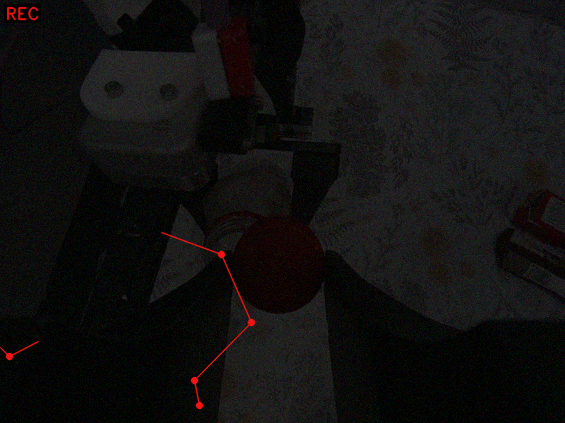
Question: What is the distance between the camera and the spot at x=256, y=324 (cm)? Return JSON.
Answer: {"result_cm": 42.6}

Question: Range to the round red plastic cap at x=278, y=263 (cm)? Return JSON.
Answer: {"result_cm": 14.2}

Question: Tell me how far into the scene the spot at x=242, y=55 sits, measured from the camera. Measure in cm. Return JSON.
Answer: {"result_cm": 9.5}

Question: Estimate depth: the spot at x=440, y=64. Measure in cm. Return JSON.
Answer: {"result_cm": 50.4}

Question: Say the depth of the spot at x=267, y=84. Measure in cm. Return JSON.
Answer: {"result_cm": 18.2}

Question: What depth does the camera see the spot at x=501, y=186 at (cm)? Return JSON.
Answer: {"result_cm": 47.4}

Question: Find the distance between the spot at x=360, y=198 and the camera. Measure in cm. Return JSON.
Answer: {"result_cm": 46.1}

